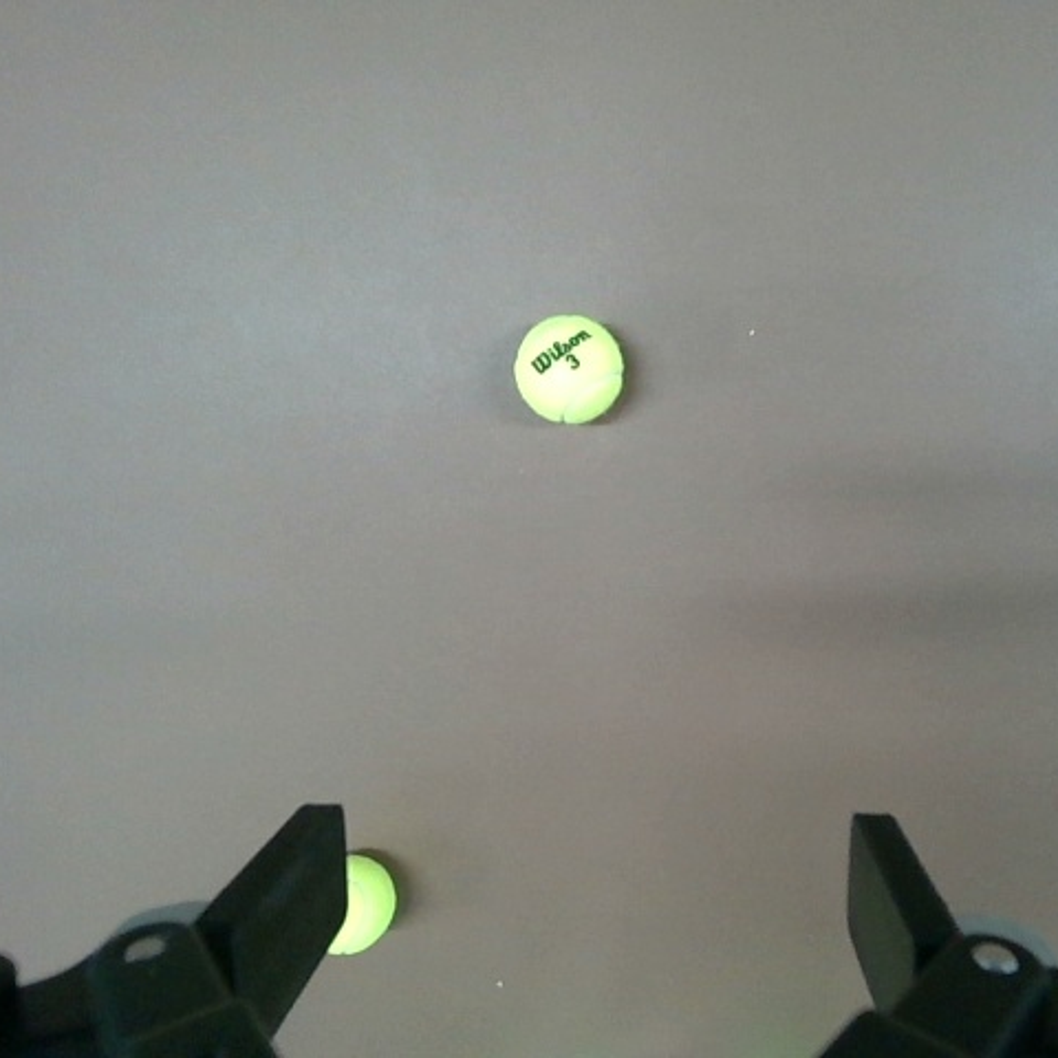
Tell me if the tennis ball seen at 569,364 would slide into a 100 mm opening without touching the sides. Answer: yep
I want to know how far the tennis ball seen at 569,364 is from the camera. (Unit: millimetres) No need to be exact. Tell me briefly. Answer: In camera coordinates, the tennis ball seen at 569,364 has a depth of 519 mm.
